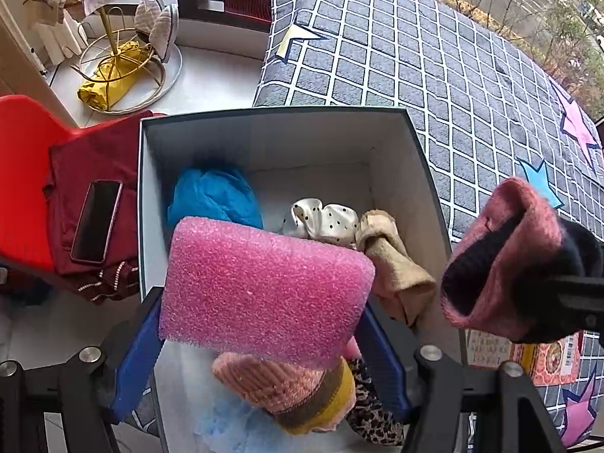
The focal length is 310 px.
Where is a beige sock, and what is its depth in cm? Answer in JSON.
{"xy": [394, 267], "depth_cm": 19.6}
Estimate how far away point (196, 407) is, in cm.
22.3
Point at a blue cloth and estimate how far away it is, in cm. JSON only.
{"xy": [215, 194], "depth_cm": 23.0}
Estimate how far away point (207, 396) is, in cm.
22.9
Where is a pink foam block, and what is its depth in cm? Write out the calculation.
Pixel: (267, 285)
Endpoints: (252, 356), (278, 234)
Size in the image = √((278 − 252)² + (356 − 234)²) = 125 px
Actual size ≈ 4.2 cm
Depth = focal length × actual size ÷ size in the image = 310 × 4.2 ÷ 125 = 10.4 cm
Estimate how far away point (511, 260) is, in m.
0.08
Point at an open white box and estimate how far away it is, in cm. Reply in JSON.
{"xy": [278, 121], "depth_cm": 22.1}
